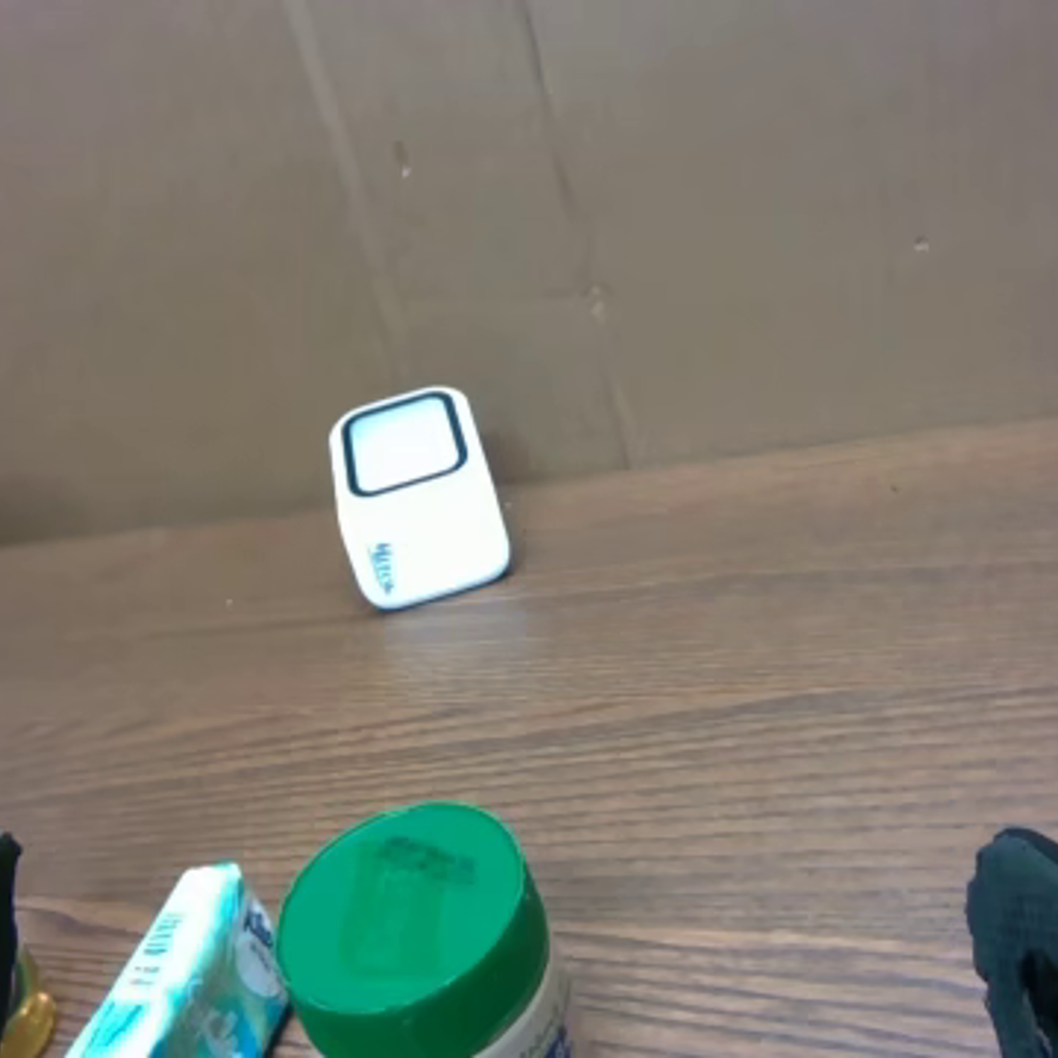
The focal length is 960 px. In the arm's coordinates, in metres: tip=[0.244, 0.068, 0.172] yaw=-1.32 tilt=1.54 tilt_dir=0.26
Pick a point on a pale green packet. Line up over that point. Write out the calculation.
Pale green packet: at (195, 997)
Going straight down, the gripper lands: below the picture
Error right in the picture ≈ -0.134 m
Error up in the picture ≈ 0.115 m
Picture right, in the arm's axes = (cos(yaw), sin(yaw)) = (cos(-1.32), sin(-1.32)) = (0.248, -0.969)
Picture up, in the arm's axes = (-sin(yaw), cos(yaw)) = (0.969, 0.248)
Move = error right × picture right + error up × picture up = -0.134 × (0.248, -0.969) + 0.115 × (0.969, 0.248) = (0.078, 0.158) m
Goal = tip + move = (0.244, 0.068) + (0.078, 0.158) = (0.322, 0.226) m
Distance to move = √(0.078² + 0.158²) = 0.176 m
Lined up already (within 0.02 m)? 0.176 ≥ 0.02, so no
